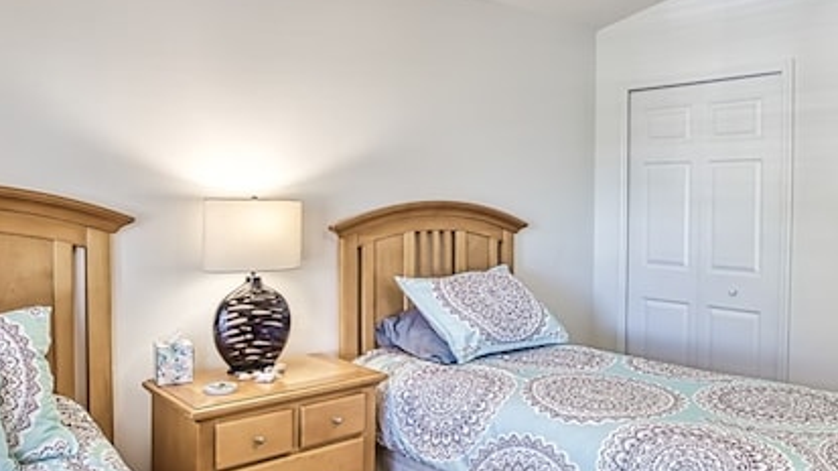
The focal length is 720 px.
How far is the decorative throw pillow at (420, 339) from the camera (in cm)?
302.1
